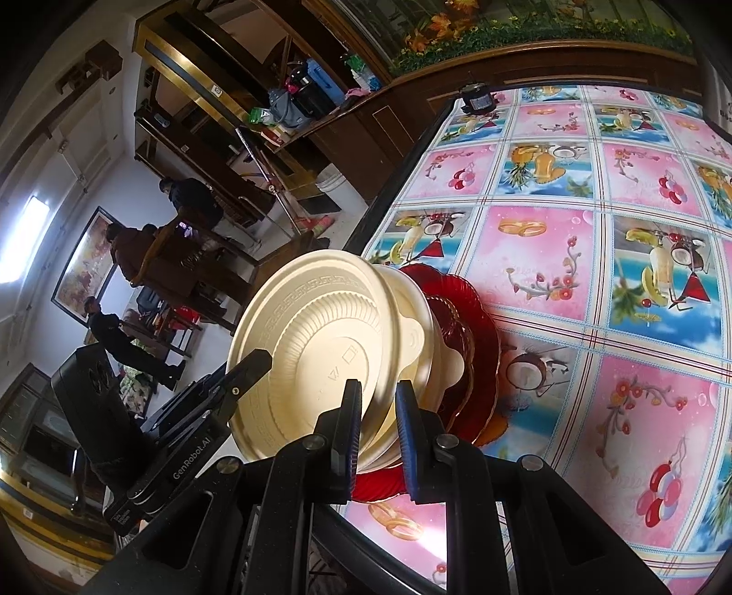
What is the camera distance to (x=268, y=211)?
320.8 centimetres

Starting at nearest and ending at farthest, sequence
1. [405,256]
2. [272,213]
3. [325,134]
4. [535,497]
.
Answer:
[535,497] → [405,256] → [325,134] → [272,213]

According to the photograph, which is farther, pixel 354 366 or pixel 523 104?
pixel 523 104

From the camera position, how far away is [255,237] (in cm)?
312.1

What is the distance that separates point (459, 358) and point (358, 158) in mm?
1657

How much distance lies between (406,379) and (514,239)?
0.212 m

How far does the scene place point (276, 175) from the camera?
1962mm

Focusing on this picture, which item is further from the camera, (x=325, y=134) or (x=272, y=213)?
(x=272, y=213)

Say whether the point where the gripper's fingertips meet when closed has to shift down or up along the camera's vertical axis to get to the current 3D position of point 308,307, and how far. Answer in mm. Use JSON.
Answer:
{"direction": "up", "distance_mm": 42}

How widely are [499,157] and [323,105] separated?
1472 millimetres

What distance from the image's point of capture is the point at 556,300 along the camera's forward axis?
0.670 feet

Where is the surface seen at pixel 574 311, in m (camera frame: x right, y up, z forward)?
(0.166, 0.003, 0.190)

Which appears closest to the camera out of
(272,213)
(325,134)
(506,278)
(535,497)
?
(535,497)

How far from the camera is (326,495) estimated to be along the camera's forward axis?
0.222 feet

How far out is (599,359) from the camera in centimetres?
16.1

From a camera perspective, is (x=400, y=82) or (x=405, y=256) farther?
(x=400, y=82)

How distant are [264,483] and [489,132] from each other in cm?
52.0

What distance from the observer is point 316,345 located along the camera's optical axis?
0.214 meters

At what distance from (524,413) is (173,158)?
471.9 cm

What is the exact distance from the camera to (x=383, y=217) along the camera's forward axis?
1.344ft

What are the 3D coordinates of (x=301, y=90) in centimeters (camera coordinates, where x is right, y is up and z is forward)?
(-42.1, 131.1, 122.0)

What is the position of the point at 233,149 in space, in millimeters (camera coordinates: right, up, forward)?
(-2527, 2977, 3979)

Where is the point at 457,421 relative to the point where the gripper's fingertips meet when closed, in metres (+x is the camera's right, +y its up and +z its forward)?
(0.057, -0.037, 0.049)

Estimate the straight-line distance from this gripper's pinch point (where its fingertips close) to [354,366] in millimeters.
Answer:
59

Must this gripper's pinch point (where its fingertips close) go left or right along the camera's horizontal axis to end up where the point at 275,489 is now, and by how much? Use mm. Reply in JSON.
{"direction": "left", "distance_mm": 26}

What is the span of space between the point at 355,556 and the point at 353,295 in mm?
228

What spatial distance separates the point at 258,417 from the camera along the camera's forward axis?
18.4 centimetres
